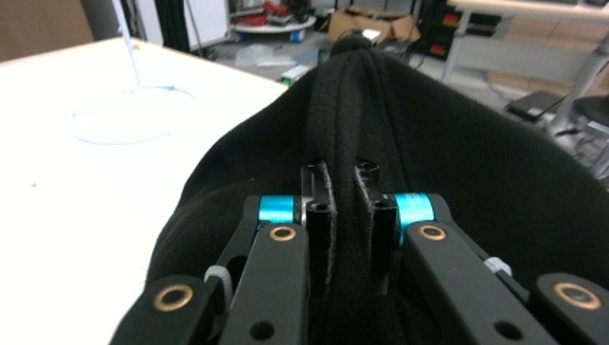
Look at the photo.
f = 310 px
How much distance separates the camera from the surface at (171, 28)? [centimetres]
Approx. 125.8 cm

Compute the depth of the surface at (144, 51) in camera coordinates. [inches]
Approx. 20.5 in

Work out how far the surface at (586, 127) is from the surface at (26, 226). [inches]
Approx. 48.4 in

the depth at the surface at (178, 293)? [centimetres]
Approx. 5.6 cm

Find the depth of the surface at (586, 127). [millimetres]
Approx. 896 mm

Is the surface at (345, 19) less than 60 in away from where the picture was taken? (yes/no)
No

